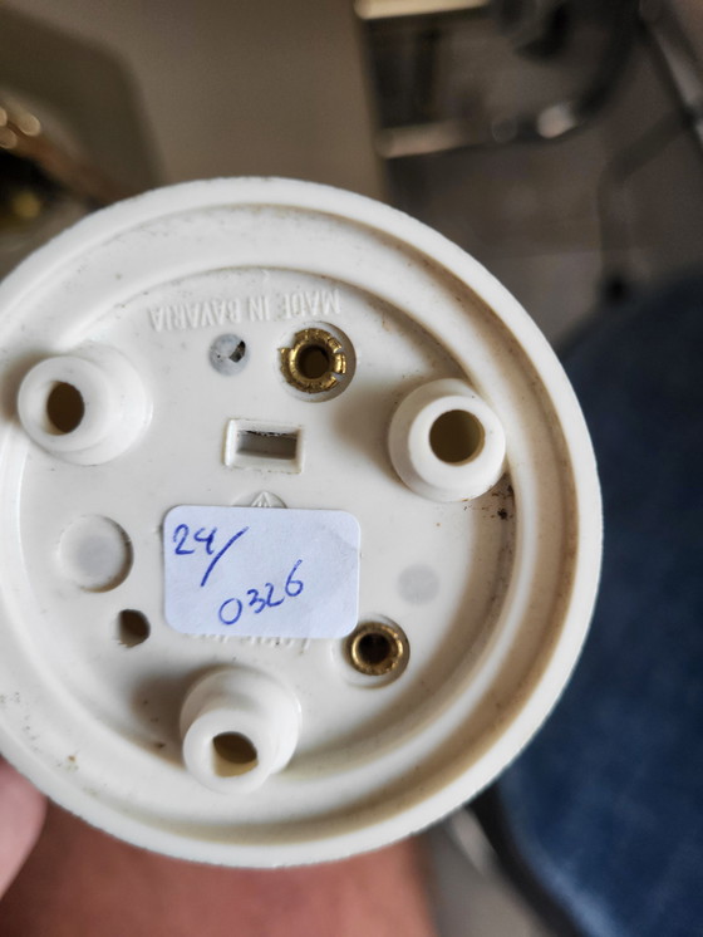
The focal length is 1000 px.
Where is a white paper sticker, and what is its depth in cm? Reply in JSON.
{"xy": [261, 570], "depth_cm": 11.0}
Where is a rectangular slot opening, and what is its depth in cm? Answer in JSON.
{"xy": [261, 446], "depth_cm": 11.2}
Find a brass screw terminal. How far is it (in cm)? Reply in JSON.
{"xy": [314, 361], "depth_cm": 11.1}
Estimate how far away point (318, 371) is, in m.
0.111
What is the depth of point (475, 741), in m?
0.111
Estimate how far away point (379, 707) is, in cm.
11.4
